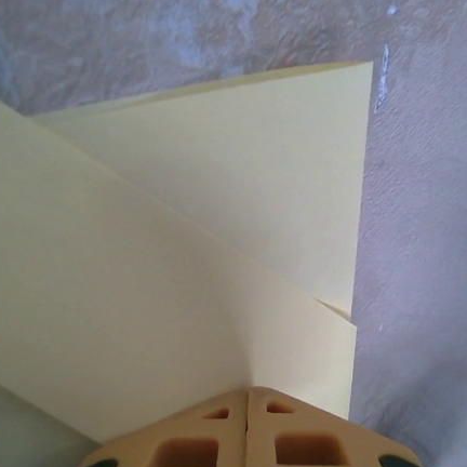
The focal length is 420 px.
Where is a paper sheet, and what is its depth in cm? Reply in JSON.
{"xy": [45, 272], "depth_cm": 5.5}
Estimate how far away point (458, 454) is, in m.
0.23
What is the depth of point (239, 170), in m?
0.07
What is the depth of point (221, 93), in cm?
6.2
